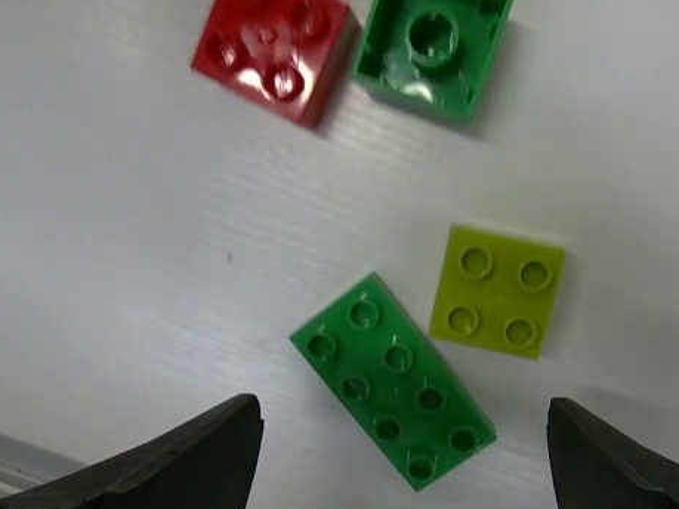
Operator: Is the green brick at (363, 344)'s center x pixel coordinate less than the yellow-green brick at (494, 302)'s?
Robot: Yes.
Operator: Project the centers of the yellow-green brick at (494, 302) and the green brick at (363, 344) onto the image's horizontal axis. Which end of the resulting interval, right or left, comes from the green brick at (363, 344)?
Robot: Left.
